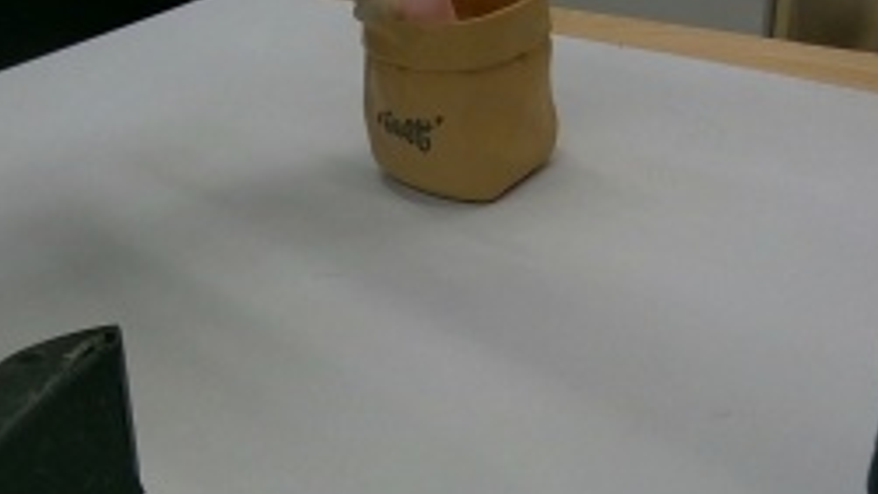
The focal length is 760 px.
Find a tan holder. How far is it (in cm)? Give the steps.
Pixel: (456, 85)
Edge pixels: (365, 85), (550, 85)
Size in pixels = 550 - 365 = 185 px
Actual size ~ 7.6 cm
Depth = focal length * actual size / size in pixels = 760 * 7.6 / 185 = 31.2 cm
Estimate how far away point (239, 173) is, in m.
0.377
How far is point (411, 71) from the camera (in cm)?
29.3
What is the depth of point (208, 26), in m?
0.605
